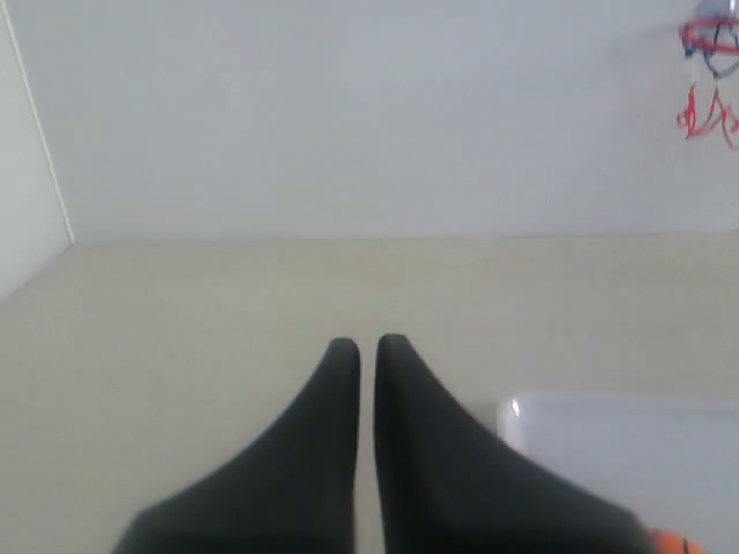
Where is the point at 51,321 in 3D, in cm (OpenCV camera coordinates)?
(-32.0, 7.1, 58.1)

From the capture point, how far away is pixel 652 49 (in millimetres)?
585

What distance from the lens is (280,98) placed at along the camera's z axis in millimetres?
639

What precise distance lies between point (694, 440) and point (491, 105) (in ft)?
1.251

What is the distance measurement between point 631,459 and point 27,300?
60.0 cm

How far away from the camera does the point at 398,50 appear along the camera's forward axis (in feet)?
1.989

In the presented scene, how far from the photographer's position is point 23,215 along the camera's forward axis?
0.663 metres

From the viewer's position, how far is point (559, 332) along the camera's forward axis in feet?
1.671

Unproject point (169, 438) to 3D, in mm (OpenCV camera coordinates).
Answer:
(-145, 136, 418)

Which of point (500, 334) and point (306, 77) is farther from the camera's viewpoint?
point (306, 77)

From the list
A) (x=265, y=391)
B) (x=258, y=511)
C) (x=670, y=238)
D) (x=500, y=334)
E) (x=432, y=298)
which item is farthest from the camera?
(x=670, y=238)

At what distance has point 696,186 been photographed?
64.4 cm

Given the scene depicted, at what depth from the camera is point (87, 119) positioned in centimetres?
67.2

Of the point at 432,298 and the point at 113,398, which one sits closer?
the point at 113,398

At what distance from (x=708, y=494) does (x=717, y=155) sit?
414mm

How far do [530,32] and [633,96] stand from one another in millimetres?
130

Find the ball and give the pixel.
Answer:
(674,543)

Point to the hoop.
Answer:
(711,37)

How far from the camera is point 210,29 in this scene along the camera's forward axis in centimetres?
61.2
